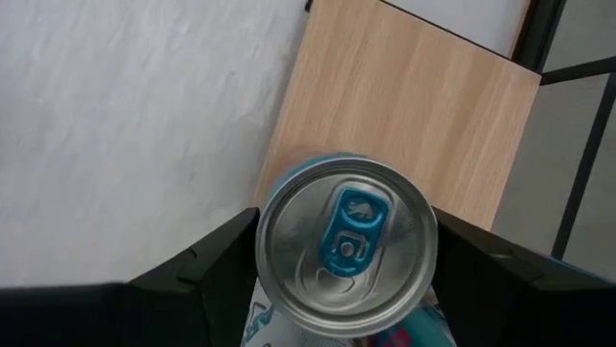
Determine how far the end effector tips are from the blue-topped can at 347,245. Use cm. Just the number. 2.0
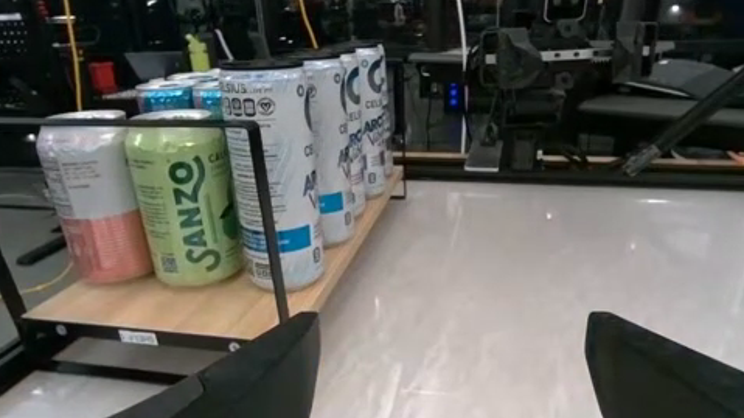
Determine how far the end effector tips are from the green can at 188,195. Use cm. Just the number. 28.8
